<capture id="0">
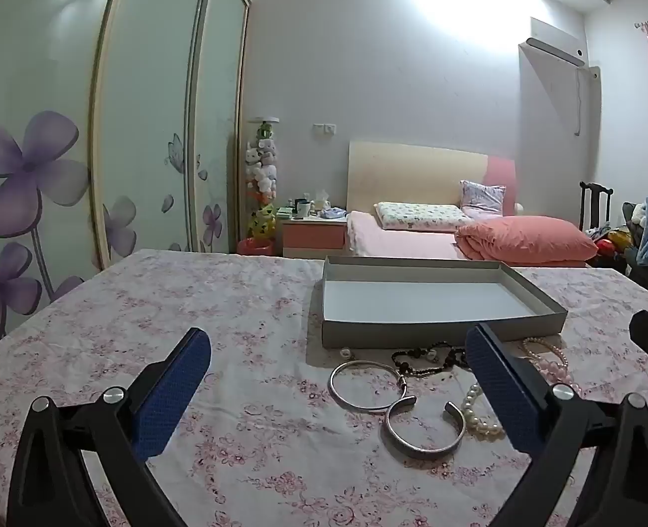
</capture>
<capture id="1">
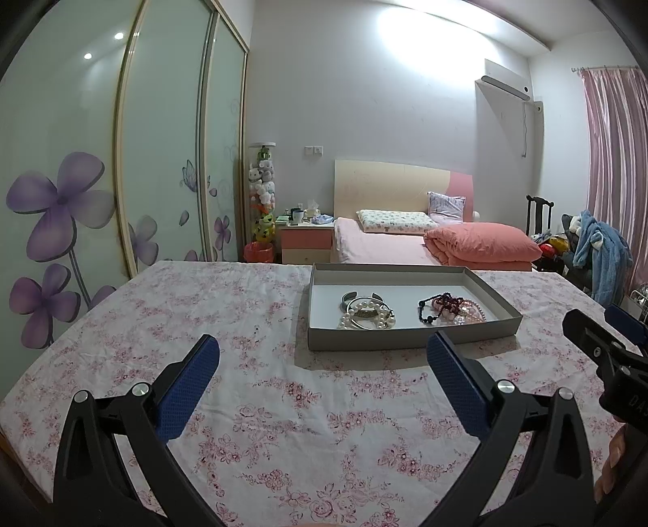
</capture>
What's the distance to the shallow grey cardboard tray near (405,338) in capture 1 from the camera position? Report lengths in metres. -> 0.285
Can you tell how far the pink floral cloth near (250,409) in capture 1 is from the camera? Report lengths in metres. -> 0.204
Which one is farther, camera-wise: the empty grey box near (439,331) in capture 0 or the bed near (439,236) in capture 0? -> bed
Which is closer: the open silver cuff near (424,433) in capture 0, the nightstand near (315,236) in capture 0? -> open silver cuff
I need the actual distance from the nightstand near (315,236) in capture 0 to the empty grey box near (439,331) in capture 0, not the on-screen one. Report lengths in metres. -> 1.879
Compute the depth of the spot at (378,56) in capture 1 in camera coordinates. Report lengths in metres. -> 1.829
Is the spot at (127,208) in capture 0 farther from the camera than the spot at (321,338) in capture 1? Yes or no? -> Yes
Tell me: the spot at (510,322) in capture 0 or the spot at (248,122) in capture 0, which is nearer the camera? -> spot at (510,322) in capture 0
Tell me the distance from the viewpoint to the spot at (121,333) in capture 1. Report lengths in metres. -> 0.276
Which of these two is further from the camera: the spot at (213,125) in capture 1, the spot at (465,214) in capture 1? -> spot at (465,214) in capture 1
